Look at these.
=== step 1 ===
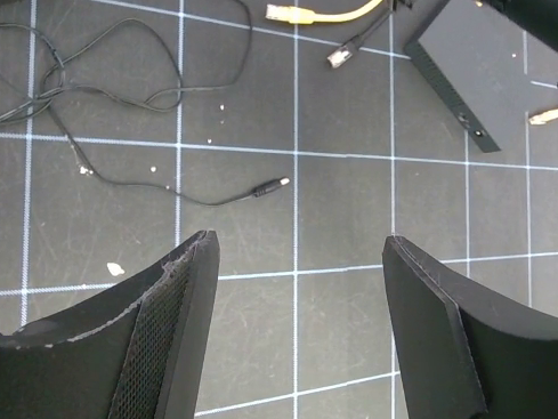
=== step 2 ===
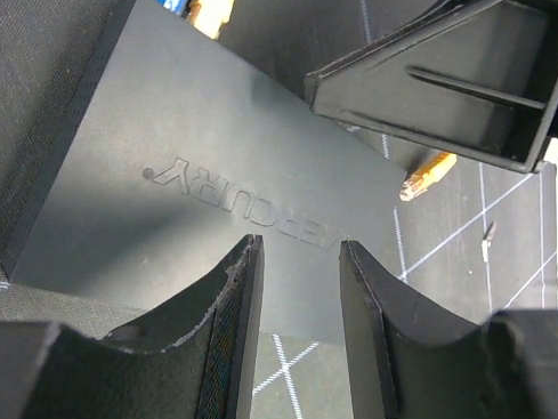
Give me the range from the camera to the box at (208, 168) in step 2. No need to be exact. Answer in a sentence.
The camera is 165 mm from the box at (208, 168) in step 2.
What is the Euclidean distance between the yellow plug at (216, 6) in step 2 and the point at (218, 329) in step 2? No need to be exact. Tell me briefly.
128 mm
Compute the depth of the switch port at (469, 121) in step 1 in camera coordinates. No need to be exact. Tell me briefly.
Depth: 474 mm.
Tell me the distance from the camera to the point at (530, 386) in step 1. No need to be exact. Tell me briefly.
Close to 55 mm.
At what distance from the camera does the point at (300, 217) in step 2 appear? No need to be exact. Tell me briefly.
196 mm or so.
